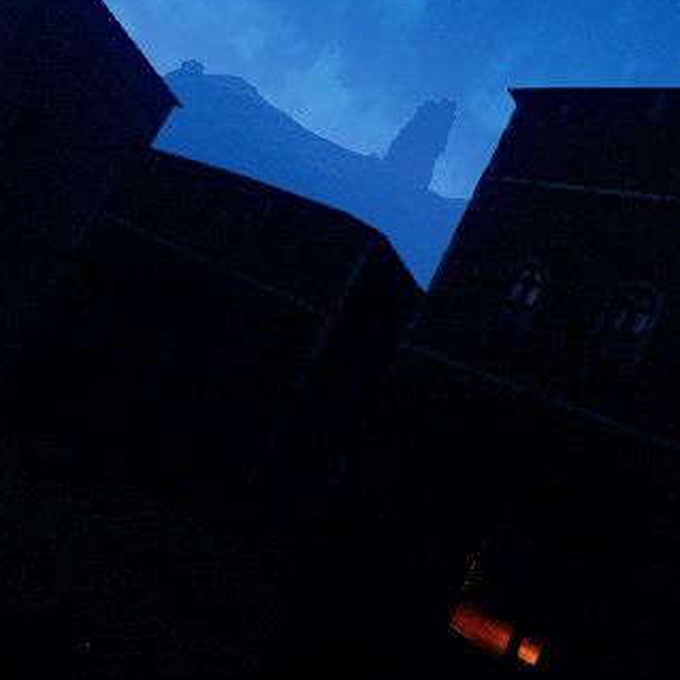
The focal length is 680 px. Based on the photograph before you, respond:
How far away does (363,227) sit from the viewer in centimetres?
1521

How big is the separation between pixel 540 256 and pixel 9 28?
53.2 feet

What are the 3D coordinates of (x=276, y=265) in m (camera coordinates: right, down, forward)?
(-1.53, -1.79, 15.99)

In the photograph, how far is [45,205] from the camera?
73.5 feet

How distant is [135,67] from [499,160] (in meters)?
15.0

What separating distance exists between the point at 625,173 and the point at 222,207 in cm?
928

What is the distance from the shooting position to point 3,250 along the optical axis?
21597 mm

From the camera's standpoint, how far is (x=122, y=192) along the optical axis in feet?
59.7

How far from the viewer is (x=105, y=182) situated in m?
24.7

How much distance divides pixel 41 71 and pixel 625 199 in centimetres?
1687

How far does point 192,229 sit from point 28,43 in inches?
317

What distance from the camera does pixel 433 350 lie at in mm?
13729

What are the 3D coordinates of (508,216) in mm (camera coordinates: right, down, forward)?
(3381, -2525, 13846)

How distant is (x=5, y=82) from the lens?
728 inches

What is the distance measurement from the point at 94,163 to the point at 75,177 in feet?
3.13

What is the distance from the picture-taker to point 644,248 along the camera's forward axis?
11933 millimetres

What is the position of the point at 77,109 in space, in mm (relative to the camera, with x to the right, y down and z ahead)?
(-8804, -7706, 21643)

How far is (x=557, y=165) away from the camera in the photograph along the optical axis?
1359 cm
